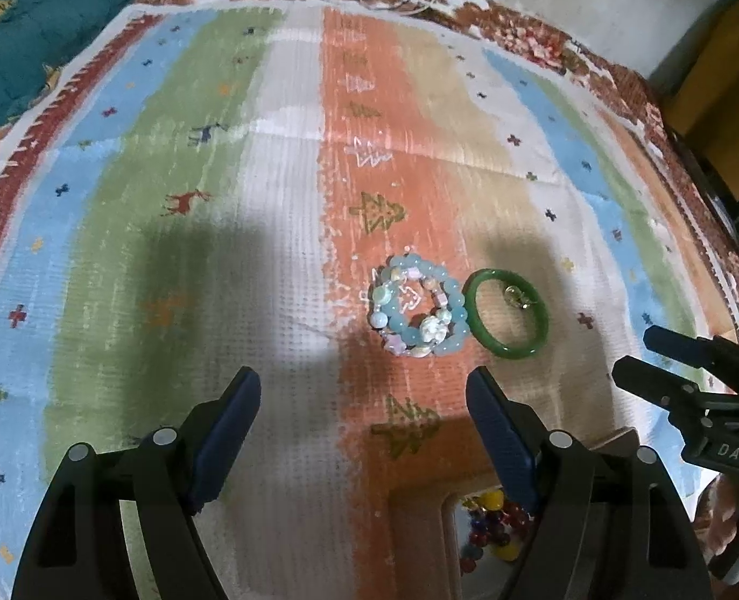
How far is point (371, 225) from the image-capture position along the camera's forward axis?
0.236 m

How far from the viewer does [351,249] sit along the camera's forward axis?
0.223 m

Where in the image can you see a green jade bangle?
(508, 314)

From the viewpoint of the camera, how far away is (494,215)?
0.279m

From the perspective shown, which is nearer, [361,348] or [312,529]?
[312,529]

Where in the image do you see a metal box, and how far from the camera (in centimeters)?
[486,530], 16.1 centimeters

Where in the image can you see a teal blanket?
(17,57)

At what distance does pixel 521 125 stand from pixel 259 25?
1.363 ft

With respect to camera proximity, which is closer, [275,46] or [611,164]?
[275,46]

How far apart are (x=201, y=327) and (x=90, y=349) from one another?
77mm

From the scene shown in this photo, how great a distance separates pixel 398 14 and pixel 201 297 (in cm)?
66.1

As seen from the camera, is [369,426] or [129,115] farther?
[129,115]

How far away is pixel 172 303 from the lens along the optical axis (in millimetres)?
174

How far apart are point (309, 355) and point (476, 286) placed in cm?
13.2

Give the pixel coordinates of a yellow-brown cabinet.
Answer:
(722,94)

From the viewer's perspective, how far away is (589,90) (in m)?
0.639

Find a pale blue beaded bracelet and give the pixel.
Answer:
[419, 309]

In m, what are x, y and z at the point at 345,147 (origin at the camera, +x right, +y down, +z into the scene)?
(-0.021, -0.134, 0.267)

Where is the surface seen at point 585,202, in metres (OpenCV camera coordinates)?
(0.270, -0.119, 0.336)

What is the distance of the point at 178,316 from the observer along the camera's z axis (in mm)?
171

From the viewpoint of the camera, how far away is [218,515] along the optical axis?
130 millimetres

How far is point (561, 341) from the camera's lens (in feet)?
0.786
